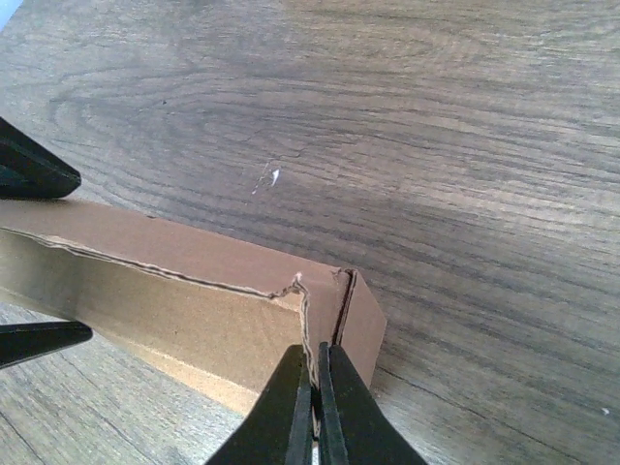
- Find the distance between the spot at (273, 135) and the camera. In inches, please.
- Maybe 10.4 inches.
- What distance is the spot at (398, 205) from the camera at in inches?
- Looks like 8.4 inches.
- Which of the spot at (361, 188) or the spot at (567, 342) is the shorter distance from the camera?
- That's the spot at (567, 342).
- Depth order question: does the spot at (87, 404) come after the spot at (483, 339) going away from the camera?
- Yep
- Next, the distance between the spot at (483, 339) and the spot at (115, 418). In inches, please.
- 8.4 inches
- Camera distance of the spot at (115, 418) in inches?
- Depth: 8.9 inches.
